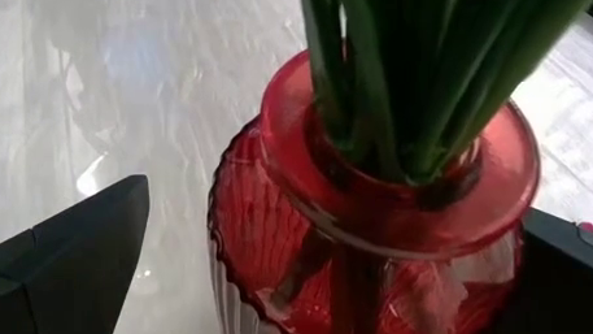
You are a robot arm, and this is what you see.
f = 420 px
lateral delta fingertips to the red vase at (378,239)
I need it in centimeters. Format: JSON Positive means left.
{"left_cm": -0.7}

